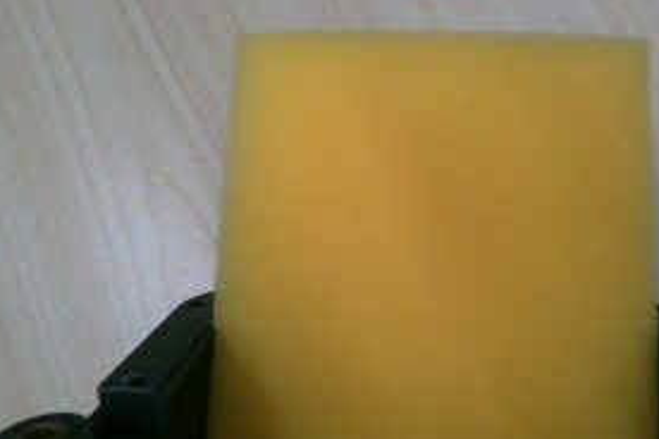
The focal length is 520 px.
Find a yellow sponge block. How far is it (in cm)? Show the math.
Position in the image: (435, 425)
Endpoints: (218, 300), (653, 300)
Size in the image = 653 - 218 = 435 px
Real size ≈ 6.6 cm
Depth = focal length × real size / size in the image = 520 × 6.6 / 435 = 7.9 cm
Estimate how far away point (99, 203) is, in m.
0.13
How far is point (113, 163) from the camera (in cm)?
13.4
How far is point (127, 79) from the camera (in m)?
0.14
